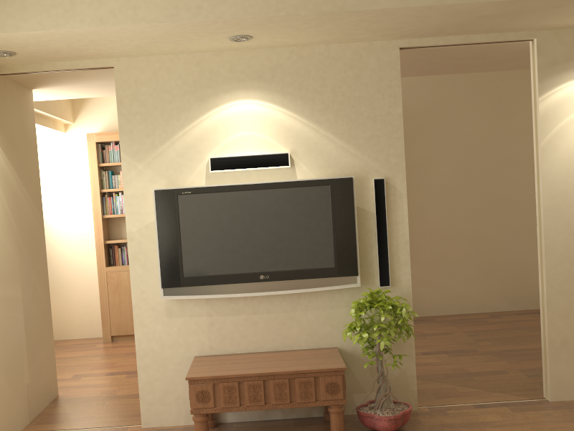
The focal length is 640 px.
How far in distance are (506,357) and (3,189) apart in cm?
446

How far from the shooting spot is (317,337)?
449 cm

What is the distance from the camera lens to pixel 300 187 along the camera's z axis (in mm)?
4335

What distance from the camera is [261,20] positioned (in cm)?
371

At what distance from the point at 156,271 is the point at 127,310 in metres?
3.17

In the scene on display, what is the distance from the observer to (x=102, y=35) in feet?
12.4

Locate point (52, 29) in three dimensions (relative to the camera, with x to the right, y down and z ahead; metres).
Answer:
(-1.32, -1.05, 3.59)

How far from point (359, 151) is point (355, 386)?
5.44ft

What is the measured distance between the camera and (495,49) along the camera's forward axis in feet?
16.5

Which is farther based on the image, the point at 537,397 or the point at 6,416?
the point at 537,397

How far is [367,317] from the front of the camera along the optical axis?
4494mm

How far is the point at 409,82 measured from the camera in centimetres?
770

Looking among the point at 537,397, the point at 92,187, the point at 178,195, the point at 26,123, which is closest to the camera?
the point at 178,195

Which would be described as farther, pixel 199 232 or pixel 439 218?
pixel 439 218

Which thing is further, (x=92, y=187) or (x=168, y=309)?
(x=92, y=187)

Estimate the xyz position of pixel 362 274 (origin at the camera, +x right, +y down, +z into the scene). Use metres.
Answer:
(0.53, 0.42, 4.48)

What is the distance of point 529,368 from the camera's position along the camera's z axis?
213 inches

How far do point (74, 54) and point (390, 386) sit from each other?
10.3 feet

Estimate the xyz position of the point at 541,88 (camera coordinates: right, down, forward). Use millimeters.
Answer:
(1757, -874, 4487)

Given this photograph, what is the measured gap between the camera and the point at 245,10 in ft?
11.9

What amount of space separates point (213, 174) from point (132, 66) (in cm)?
93

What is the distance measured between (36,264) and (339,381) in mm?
2687

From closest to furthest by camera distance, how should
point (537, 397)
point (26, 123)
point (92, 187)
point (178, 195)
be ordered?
point (178, 195) < point (537, 397) < point (26, 123) < point (92, 187)
